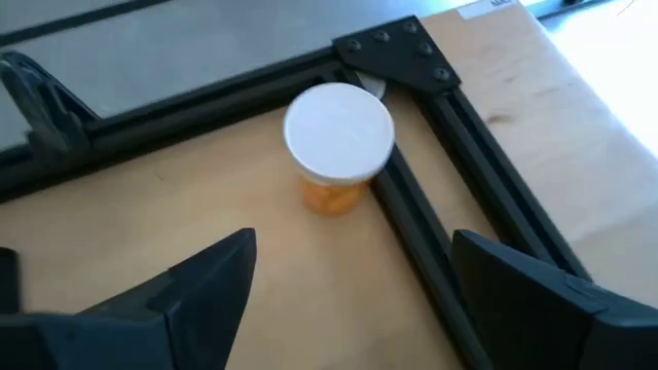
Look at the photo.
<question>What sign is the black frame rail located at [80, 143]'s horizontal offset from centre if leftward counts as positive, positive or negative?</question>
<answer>positive</answer>
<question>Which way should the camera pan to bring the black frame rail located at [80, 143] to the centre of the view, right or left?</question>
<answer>left</answer>
